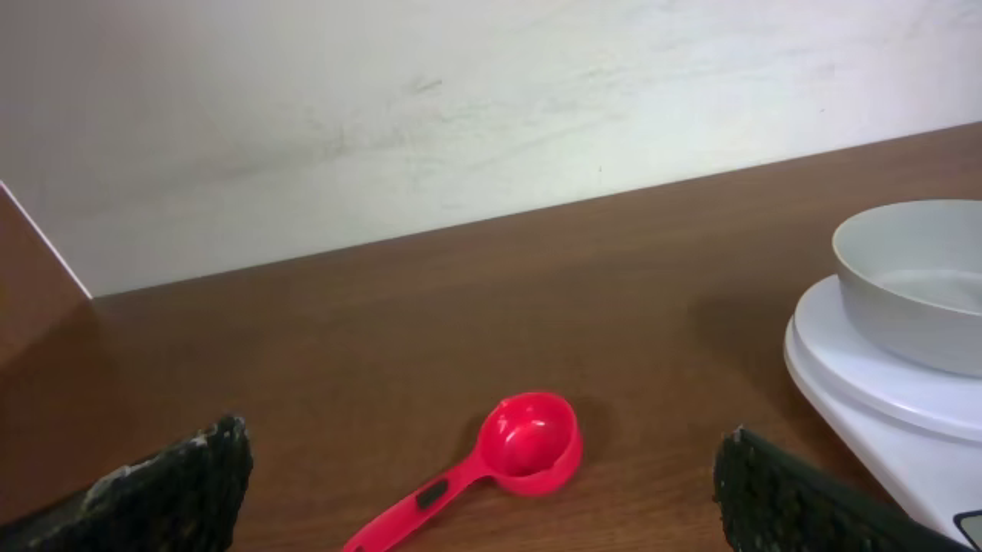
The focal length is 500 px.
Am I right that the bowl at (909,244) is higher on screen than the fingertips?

yes

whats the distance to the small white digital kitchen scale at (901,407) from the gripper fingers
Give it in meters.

0.25

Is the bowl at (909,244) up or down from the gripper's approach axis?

down

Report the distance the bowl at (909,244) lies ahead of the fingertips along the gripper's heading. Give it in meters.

0.21

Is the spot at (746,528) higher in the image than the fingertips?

no

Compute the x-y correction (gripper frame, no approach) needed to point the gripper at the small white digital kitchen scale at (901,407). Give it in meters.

right by 0.20, down by 0.09

